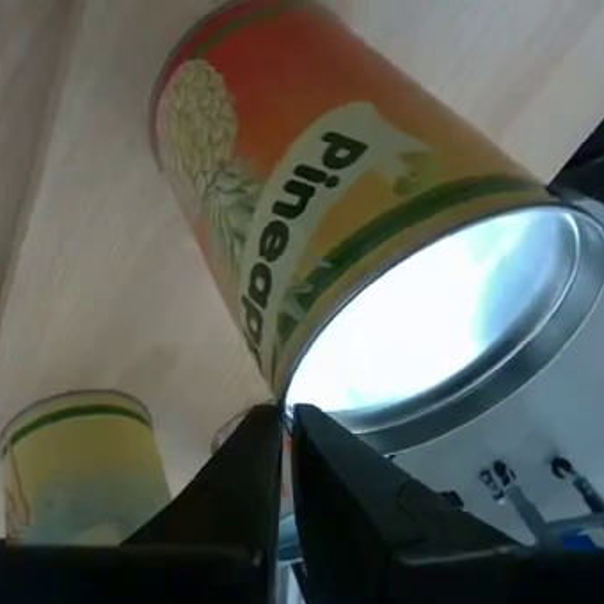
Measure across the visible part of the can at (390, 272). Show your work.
Actual span ≈ 11.9 cm
Edge pixels: (155, 87), (526, 380)
Span in pixels = √((526 − 155)² + (380 − 87)²) = 473 px
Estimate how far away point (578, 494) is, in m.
3.111
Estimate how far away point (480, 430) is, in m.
2.559
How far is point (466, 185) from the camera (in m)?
0.094
